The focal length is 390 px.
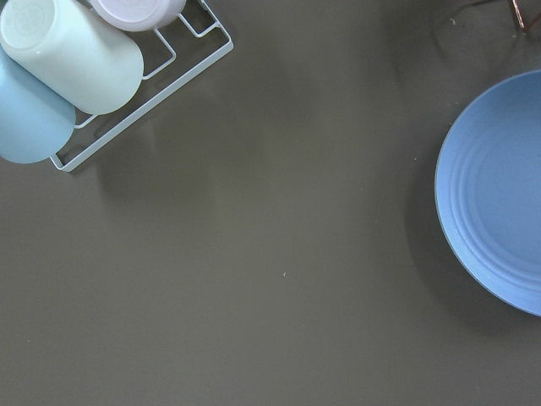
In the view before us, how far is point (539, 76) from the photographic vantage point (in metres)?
0.356

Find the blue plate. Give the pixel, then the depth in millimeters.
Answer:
[499,194], 373 millimeters

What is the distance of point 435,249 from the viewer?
377mm

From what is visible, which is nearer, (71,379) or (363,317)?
(363,317)

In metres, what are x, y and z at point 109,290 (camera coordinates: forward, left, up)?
(0.407, 0.167, -0.088)

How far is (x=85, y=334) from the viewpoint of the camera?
0.405 m

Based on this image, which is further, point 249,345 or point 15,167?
point 15,167

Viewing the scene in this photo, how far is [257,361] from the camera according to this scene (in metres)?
0.384

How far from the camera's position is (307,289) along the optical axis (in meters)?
0.386

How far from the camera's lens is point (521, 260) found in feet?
1.196

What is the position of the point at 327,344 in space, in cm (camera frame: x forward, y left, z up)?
(37.8, -5.4, -13.4)

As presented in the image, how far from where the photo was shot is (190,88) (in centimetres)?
41.9

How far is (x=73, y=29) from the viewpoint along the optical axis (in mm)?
269

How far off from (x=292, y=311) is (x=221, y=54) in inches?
10.81

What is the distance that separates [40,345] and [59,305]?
46mm

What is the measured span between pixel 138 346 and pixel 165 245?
105mm

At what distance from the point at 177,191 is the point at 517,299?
33.7 centimetres

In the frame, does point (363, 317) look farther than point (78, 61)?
Yes
